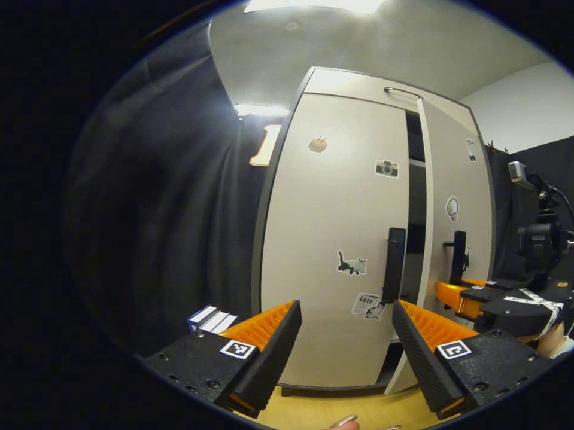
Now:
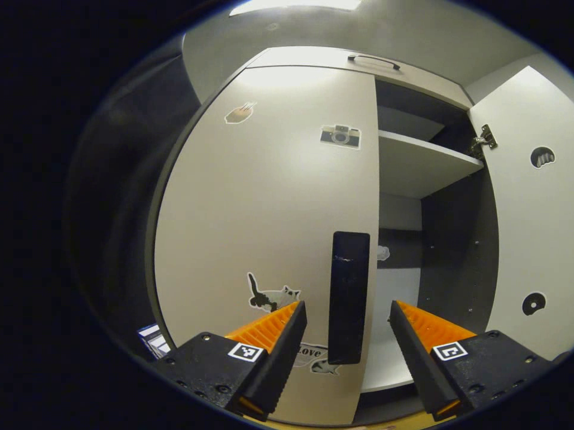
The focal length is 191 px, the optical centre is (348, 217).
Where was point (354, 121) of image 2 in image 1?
[394, 155]
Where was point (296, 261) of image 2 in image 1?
[364, 243]
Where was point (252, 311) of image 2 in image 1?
[336, 273]
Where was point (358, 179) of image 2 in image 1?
[397, 197]
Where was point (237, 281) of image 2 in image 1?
[328, 256]
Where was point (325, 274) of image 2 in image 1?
[379, 250]
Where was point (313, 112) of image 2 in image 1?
[368, 148]
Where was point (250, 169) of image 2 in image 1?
[334, 188]
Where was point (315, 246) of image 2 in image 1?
[375, 235]
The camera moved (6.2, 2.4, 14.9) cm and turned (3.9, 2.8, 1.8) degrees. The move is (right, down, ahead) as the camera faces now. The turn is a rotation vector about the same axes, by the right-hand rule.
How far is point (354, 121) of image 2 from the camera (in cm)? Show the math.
Same point in image 1: (394, 155)
Lens distortion: too large to triangulate
Estimated depth ≈ 21.7 cm
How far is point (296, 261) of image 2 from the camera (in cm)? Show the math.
Same point in image 1: (364, 243)
Lens distortion: too large to triangulate
Estimated depth ≈ 16.8 cm
